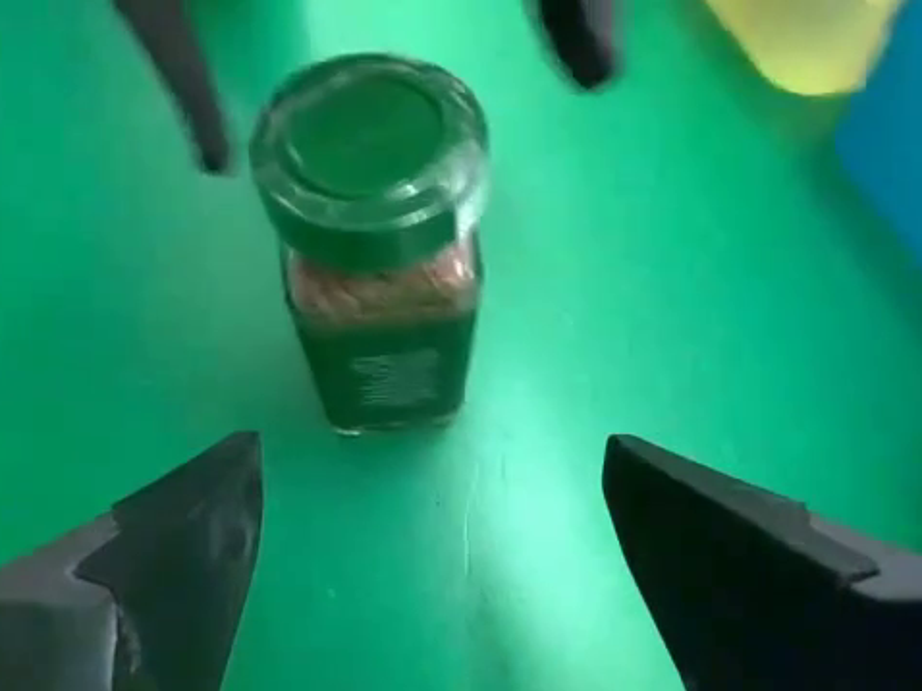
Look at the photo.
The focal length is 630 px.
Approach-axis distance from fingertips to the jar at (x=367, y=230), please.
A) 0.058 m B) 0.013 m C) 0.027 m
B

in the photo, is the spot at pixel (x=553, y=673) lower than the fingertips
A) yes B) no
A

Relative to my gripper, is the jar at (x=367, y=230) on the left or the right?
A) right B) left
B

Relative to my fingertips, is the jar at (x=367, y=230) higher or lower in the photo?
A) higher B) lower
A

